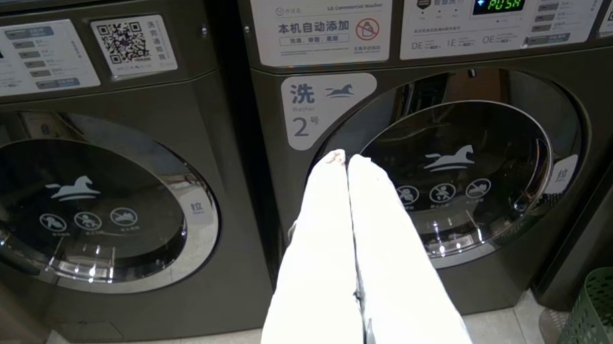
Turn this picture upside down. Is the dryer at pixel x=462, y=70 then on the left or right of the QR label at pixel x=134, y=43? Left.
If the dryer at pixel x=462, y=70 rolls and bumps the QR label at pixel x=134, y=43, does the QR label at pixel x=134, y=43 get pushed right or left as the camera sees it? Left.
